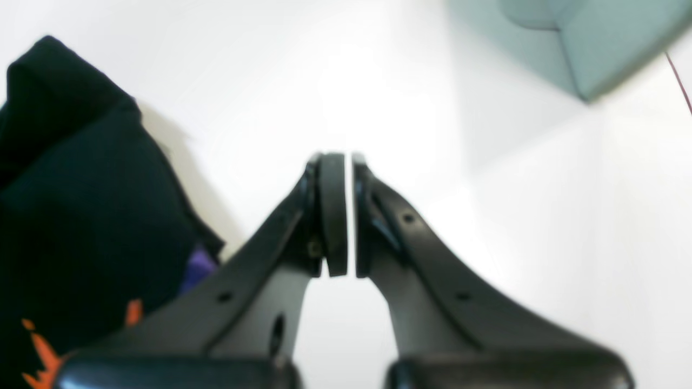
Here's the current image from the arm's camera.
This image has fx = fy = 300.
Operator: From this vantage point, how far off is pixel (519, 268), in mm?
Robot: 234 mm
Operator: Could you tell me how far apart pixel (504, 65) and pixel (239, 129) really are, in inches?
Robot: 10.7 in
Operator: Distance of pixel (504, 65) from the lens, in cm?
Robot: 30.5 cm
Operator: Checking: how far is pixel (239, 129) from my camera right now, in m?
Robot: 0.247 m
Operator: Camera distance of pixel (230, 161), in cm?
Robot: 23.7 cm
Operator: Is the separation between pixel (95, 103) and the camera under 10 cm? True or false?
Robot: false
